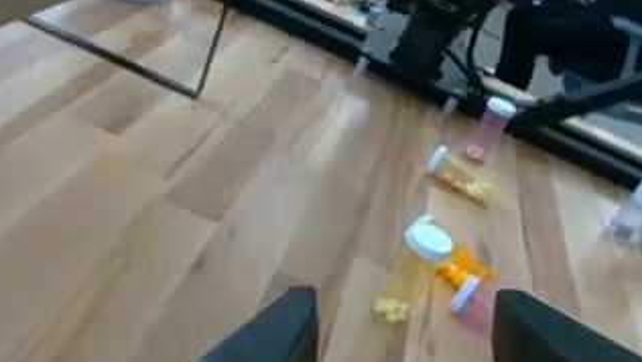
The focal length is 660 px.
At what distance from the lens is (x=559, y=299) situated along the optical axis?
482mm

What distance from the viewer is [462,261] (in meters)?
0.455

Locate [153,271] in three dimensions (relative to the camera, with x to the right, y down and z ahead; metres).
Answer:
(-0.089, 0.049, 0.355)

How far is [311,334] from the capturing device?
90 mm

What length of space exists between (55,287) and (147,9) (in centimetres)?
39.6

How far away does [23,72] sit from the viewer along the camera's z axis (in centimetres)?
47.5

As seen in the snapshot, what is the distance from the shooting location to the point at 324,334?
36.2 centimetres

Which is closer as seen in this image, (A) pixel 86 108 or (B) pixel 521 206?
(A) pixel 86 108

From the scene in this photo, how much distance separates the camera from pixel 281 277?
39.0 cm

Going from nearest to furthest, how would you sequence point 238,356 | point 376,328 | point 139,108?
1. point 238,356
2. point 376,328
3. point 139,108

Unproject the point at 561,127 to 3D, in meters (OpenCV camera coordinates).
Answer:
(0.278, -0.062, 0.749)

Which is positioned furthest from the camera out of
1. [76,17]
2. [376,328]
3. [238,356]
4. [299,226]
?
[76,17]

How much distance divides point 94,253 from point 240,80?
28.1 centimetres

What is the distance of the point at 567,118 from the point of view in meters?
0.724

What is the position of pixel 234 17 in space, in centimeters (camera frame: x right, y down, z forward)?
(-9.2, -17.6, 72.3)

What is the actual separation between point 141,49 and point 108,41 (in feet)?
0.087

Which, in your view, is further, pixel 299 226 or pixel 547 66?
pixel 547 66

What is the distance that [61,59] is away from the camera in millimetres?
510

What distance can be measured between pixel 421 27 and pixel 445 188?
0.751 ft

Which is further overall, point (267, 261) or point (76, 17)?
point (76, 17)

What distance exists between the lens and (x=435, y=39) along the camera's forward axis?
718 millimetres

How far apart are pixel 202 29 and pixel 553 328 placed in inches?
24.41

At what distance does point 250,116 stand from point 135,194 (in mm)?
163
